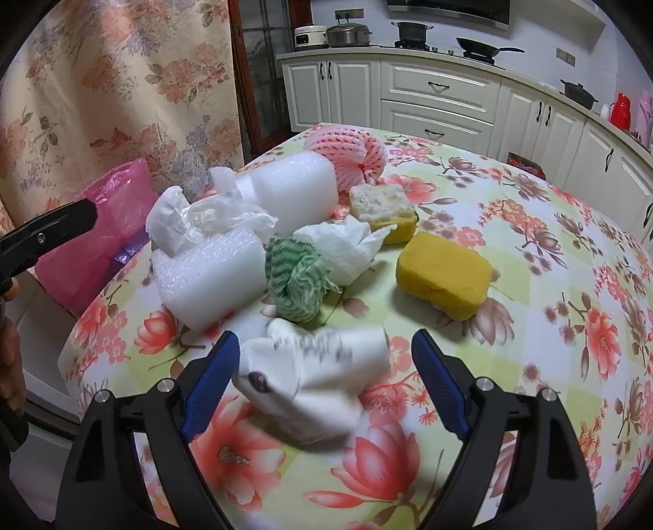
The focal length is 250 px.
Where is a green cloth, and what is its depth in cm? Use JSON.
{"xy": [296, 281], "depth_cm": 12.3}
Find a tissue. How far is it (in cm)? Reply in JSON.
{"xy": [347, 249], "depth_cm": 16.6}
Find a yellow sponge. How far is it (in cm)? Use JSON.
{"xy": [443, 277], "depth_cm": 15.2}
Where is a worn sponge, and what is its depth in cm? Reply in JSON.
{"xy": [382, 206], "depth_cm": 20.8}
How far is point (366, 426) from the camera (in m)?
0.127
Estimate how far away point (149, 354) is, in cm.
16.7
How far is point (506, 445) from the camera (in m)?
0.099
